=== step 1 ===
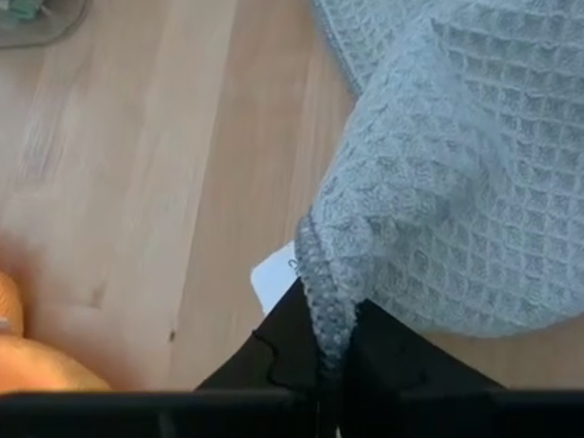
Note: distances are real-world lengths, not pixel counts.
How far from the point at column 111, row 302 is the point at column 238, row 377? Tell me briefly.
Straight line: 19 centimetres.
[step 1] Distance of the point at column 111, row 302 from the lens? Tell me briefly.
Looks like 23 centimetres.
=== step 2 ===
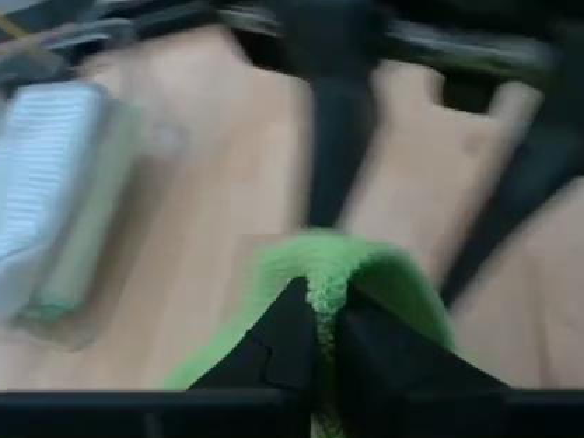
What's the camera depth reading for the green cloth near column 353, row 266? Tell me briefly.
That's 10 centimetres.
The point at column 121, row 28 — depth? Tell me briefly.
Looks like 56 centimetres.
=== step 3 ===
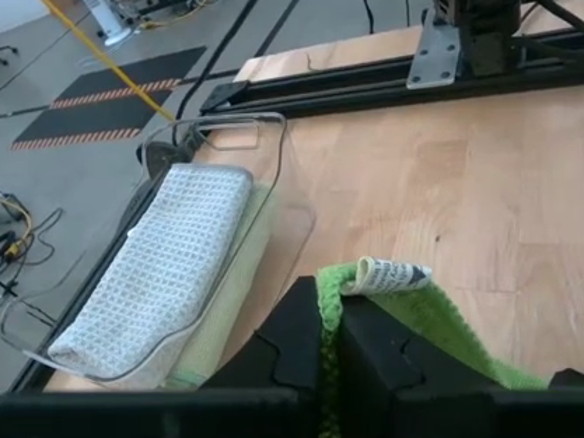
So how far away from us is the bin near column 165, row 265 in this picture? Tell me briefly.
Depth: 36 centimetres.
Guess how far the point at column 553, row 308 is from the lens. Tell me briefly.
Its depth is about 30 centimetres.
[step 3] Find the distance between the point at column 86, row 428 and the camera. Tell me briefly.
About 3 centimetres.
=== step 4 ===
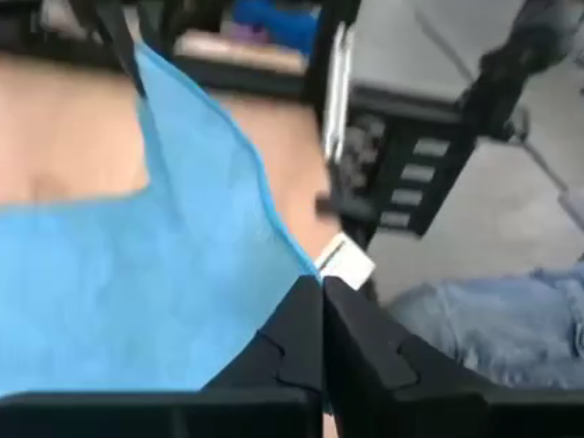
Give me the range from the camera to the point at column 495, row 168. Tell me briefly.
About 210 centimetres.
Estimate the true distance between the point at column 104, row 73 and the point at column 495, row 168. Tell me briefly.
Best guess: 194 centimetres.
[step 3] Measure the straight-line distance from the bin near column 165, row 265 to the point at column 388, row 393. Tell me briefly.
I get 32 centimetres.
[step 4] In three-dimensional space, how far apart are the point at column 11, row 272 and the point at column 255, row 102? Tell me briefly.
They're about 35 centimetres apart.
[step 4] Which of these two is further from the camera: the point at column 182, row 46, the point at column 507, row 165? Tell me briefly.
Looks like the point at column 507, row 165.
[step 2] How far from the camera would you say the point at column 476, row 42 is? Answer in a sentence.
The camera is 13 centimetres from the point at column 476, row 42.
